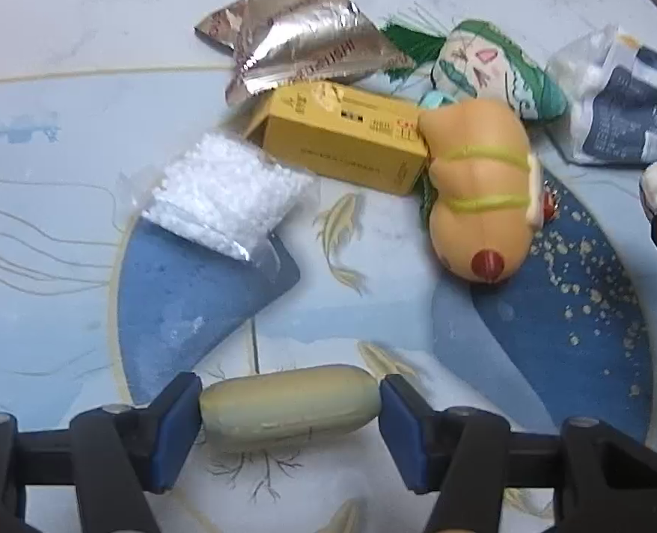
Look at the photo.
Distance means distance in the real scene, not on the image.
How much is the distance from pixel (436, 217) to pixel (87, 494)? A rough figure will do. Don't use digits. Answer: Eighteen centimetres.
Between pixel (520, 373) and pixel (497, 42), which is nearer the lens? Answer: Pixel (520, 373).
Is it the case that pixel (95, 395) lies farther from the camera than pixel (591, 16)? (yes/no) Answer: No.
Give an estimate of the distance between pixel (549, 152) and pixel (497, 42). A rough figure will do. Don't use digits. Answer: Seven centimetres.
Which one is more in the foreground, pixel (436, 217) or pixel (549, 152)? Answer: Pixel (436, 217).
Tell me how far into the scene pixel (87, 494) sits, measured from the camera. A rough figure will do. Don't use digits. Answer: Seven centimetres.
